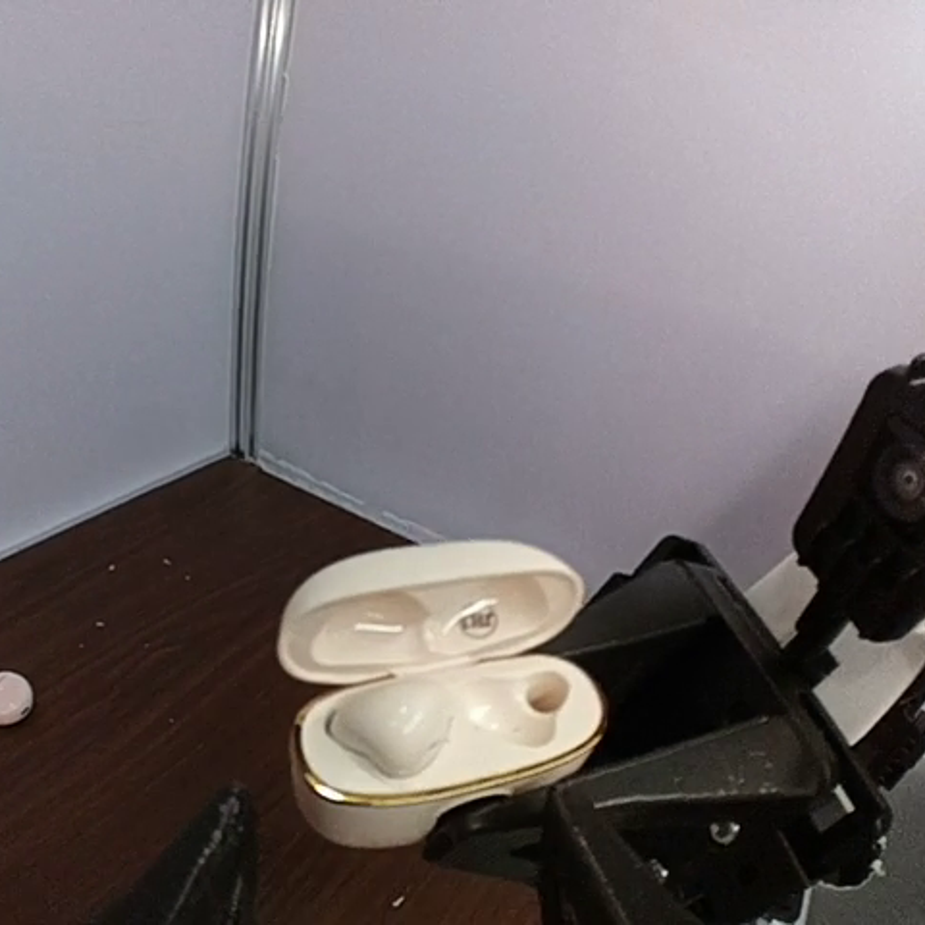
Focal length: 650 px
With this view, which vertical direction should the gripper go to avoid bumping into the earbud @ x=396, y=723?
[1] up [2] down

[2] down

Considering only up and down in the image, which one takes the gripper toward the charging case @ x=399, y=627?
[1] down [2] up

[2] up

